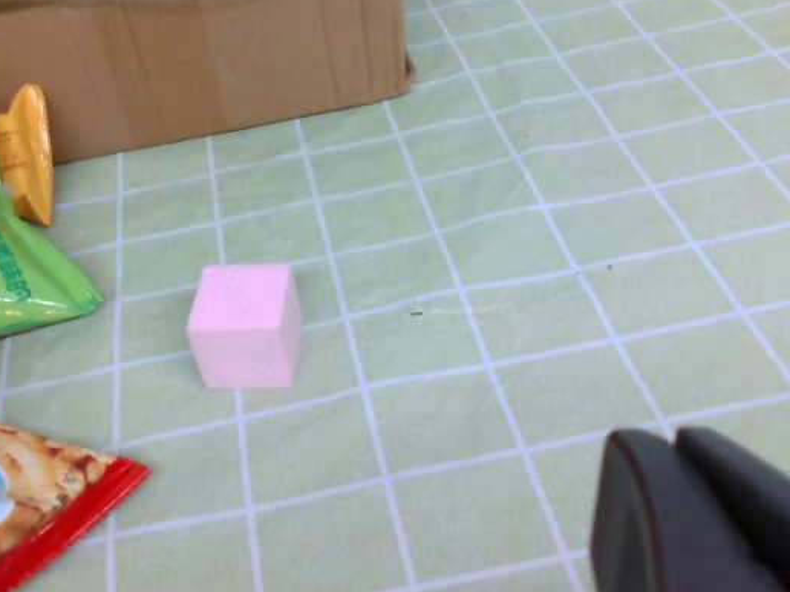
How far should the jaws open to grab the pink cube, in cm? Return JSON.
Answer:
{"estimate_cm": 4.7}
